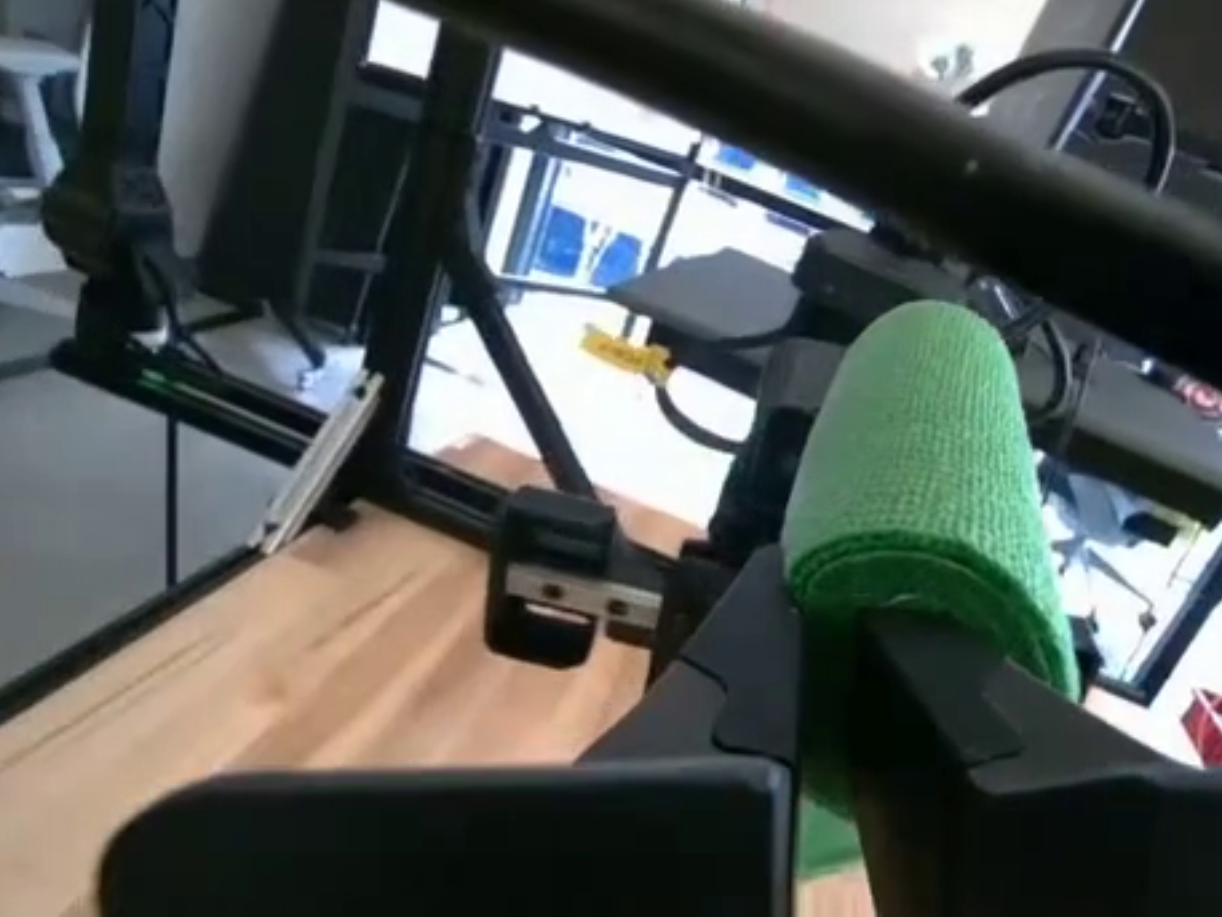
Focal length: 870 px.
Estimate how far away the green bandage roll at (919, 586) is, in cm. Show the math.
Physical size ~ 2.7 cm
Opposite edges: (792, 593), (1054, 579)
Apparent size = sqrt((1054 - 792)**2 + (593 - 579)**2) = 262 px
Depth = focal length * physical size / apparent size = 870 * 2.7 / 262 = 9.0 cm
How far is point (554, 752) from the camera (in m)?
0.52
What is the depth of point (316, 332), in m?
2.75
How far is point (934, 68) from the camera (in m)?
3.03
